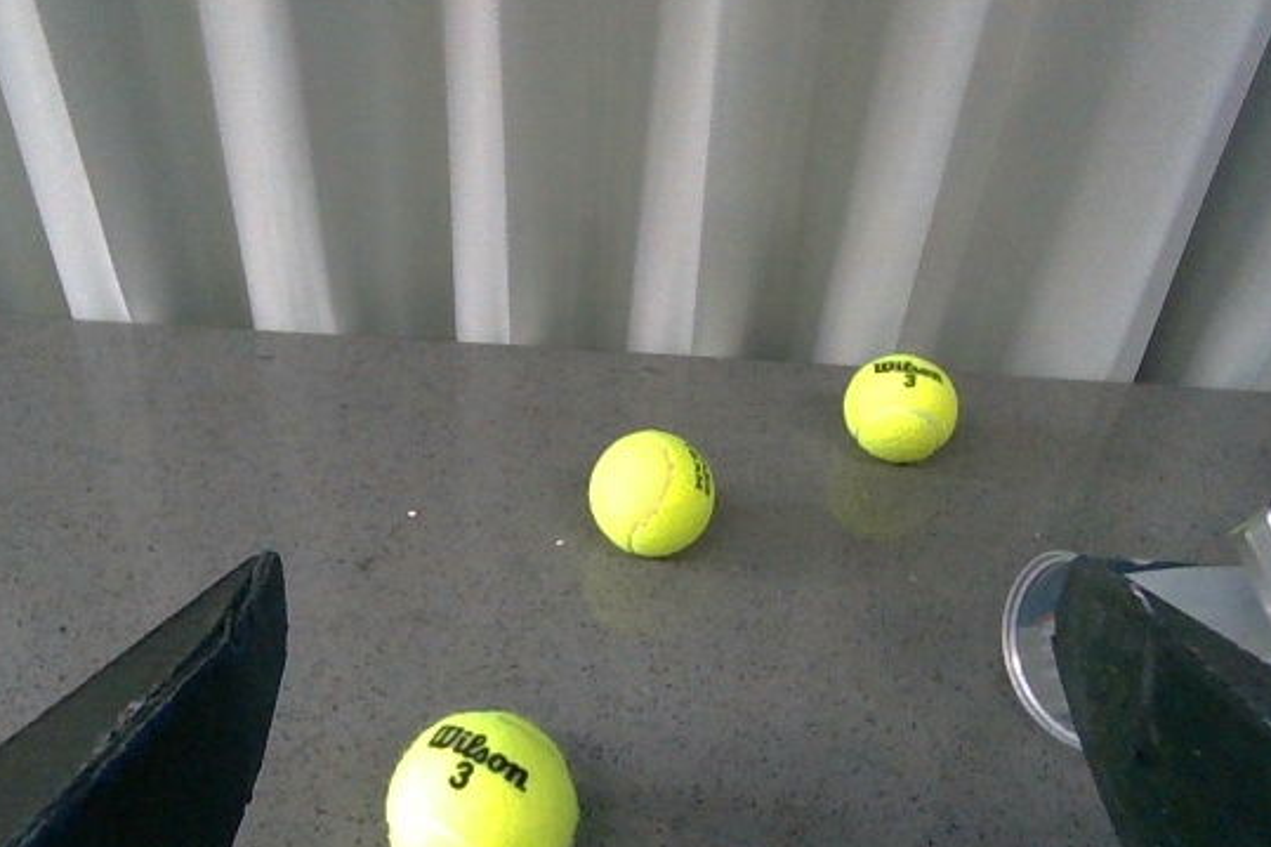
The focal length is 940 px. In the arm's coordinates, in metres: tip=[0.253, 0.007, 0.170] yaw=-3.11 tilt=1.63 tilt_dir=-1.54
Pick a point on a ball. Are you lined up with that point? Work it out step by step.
Ball: at (479, 808)
Going straight down, the gripper lands: below the picture
Offset right in the picture ≈ -0.034 m
Offset up in the picture ≈ 0.138 m
Picture right, in the arm's axes = (cos(yaw), sin(yaw)) = (cos(-3.11), sin(-3.11)) = (-1.000, -0.032)
Picture up, in the arm's axes = (-sin(yaw), cos(yaw)) = (0.032, -1.000)
Move = offset right × picture right + offset up × picture up = -0.034 × (-1.000, -0.032) + 0.138 × (0.032, -1.000) = (0.038, -0.137) m
Goal = tip + move = (0.253, 0.007) + (0.038, -0.137) = (0.291, -0.130) m
Distance to move = √(0.038² + (-0.137)²) = 0.142 m
Lined up (within 0.02 m)? 0.142 ≥ 0.02, so no
